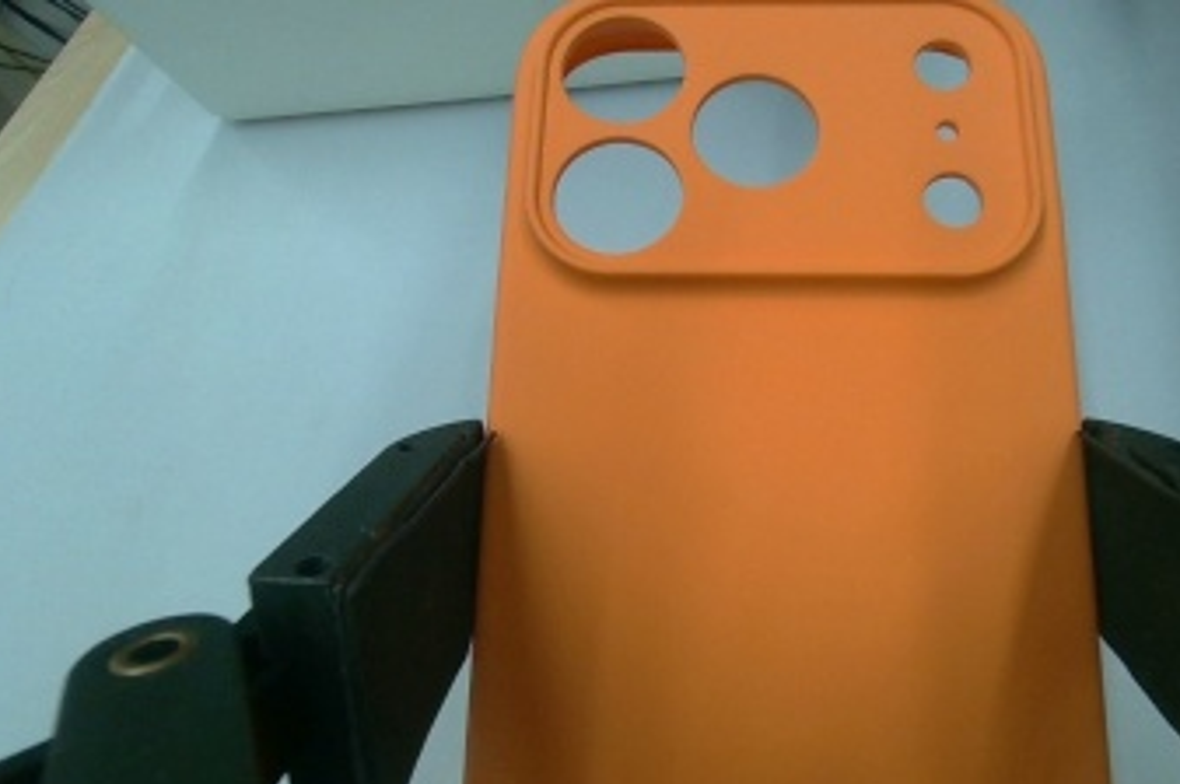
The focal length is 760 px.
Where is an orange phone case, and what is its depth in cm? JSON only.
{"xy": [786, 638], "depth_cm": 8.1}
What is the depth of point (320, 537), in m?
0.066
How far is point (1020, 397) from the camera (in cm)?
8.6
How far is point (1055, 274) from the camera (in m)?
0.089
